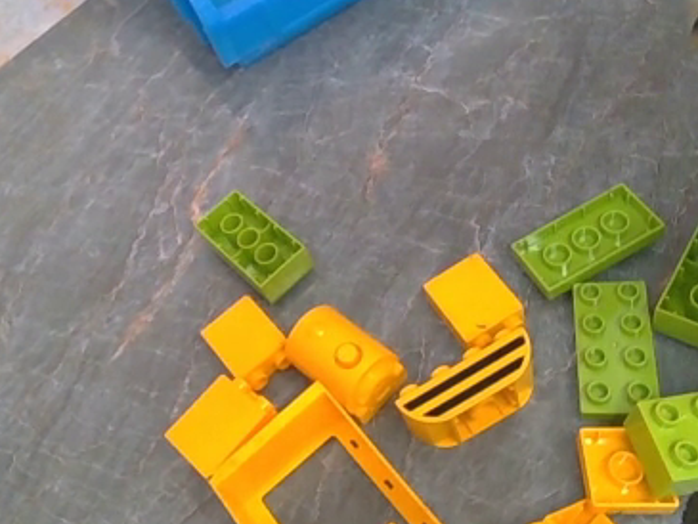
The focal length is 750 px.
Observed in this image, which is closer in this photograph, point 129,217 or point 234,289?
point 234,289

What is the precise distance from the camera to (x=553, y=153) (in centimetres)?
41.2

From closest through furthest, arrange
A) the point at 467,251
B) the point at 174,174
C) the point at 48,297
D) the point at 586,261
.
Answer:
the point at 586,261 < the point at 467,251 < the point at 48,297 < the point at 174,174

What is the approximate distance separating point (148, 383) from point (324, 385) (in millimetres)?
105

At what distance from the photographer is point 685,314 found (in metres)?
0.333

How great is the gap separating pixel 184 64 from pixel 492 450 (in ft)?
1.158

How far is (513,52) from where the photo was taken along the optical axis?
0.460m

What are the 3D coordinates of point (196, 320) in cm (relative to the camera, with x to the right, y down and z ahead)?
(-8.4, 3.2, 41.0)

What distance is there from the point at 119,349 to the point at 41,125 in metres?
0.221

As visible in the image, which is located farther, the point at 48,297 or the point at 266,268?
the point at 48,297

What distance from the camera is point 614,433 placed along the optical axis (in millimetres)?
309

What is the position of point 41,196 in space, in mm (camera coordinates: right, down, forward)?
(-209, -45, 497)

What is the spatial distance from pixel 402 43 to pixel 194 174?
0.161 metres

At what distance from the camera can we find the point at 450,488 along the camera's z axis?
33.0 cm

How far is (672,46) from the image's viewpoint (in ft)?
1.415

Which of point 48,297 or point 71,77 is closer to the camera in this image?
point 48,297

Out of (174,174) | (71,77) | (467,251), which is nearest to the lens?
(467,251)

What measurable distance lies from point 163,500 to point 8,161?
29.7cm

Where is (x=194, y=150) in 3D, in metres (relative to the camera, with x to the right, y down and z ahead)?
(-0.101, -0.073, 0.484)

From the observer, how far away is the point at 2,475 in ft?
1.268

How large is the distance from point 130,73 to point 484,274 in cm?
32.6

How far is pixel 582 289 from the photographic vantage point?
35.1 centimetres

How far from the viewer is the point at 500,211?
0.400 meters
